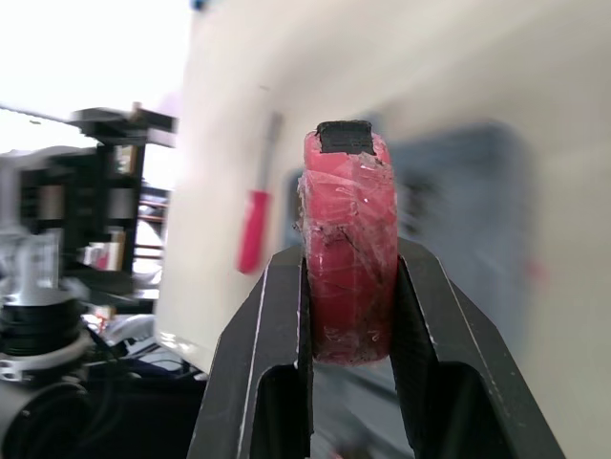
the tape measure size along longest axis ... 54 millimeters
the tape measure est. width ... 18 millimeters
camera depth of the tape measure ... 72 millimeters
